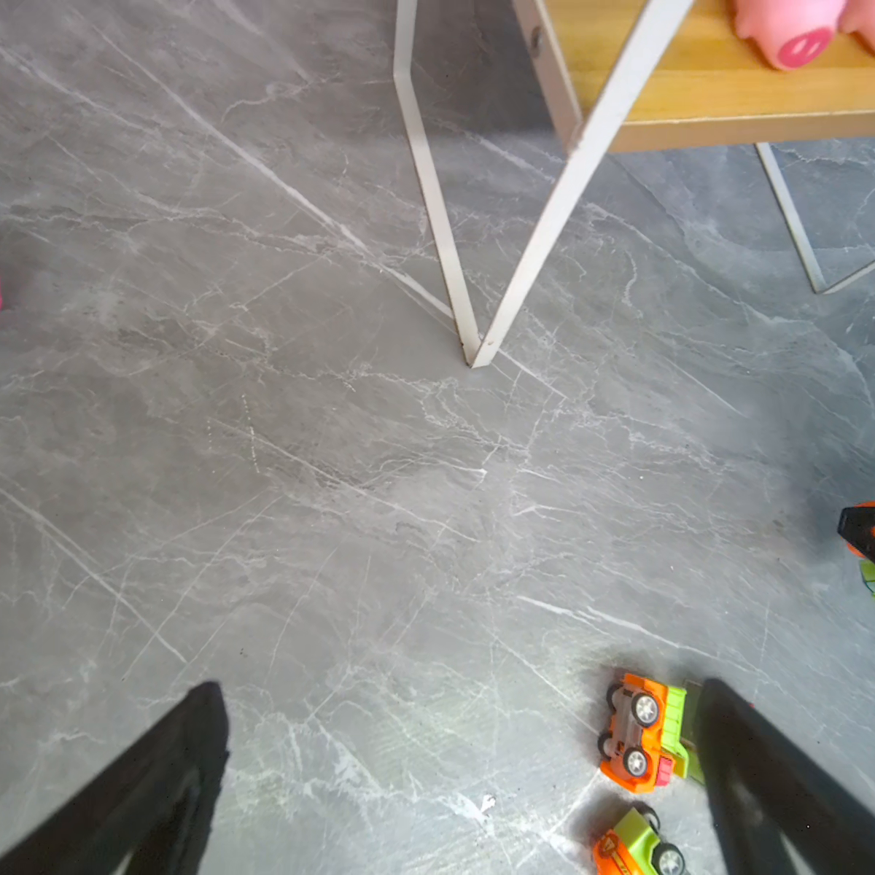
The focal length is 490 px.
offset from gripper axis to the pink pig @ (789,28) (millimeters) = 103 right, 124 up
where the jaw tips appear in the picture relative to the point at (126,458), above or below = below
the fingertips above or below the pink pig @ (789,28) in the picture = below
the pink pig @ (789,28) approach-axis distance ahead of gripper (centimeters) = 12.9
